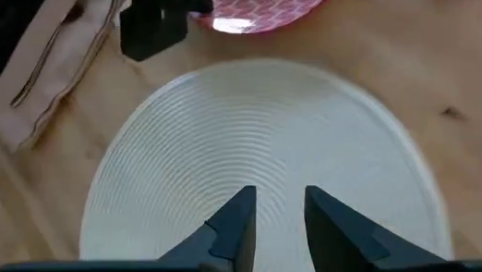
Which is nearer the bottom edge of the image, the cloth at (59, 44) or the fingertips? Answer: The fingertips.
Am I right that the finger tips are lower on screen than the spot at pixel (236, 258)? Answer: No.
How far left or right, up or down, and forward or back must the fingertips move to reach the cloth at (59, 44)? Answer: 28 centimetres to the left, 5 centimetres up, 33 centimetres forward.
